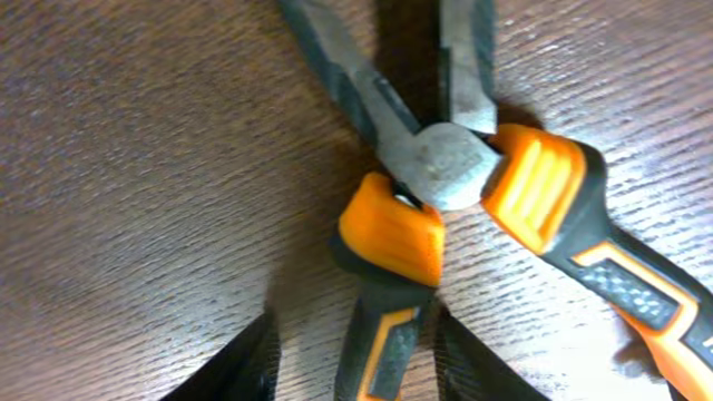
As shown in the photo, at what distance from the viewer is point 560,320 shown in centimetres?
9.6

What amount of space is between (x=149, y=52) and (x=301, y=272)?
2.27 inches

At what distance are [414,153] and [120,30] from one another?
0.200 ft

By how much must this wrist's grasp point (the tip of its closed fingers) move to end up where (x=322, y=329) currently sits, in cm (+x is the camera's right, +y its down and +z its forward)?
(-0.8, 0.0, 0.3)

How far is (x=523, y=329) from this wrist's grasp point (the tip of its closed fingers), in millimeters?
46

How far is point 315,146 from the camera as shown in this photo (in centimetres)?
7.7

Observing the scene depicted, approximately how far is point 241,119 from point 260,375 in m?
0.055

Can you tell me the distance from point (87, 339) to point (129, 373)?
16 mm

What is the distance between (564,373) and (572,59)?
0.087 meters

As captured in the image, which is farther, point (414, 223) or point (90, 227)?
point (90, 227)

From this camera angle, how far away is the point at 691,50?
0.069 metres

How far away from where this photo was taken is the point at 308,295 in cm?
9.3

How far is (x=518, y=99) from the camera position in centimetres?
7.3

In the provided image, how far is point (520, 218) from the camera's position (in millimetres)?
62

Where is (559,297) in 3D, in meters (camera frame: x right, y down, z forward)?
(0.053, 0.026, 0.093)

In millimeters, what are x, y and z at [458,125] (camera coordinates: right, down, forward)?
(17, -12, 59)

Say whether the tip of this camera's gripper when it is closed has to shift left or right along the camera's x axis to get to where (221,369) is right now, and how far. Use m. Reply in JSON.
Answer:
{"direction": "left", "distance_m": 0.023}

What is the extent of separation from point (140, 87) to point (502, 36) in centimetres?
7.2

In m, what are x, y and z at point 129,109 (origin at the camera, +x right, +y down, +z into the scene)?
(-0.047, -0.019, 0.075)

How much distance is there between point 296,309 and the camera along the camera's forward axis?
95 mm

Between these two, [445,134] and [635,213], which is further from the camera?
[635,213]

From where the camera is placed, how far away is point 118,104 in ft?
0.243

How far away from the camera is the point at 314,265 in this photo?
89 mm
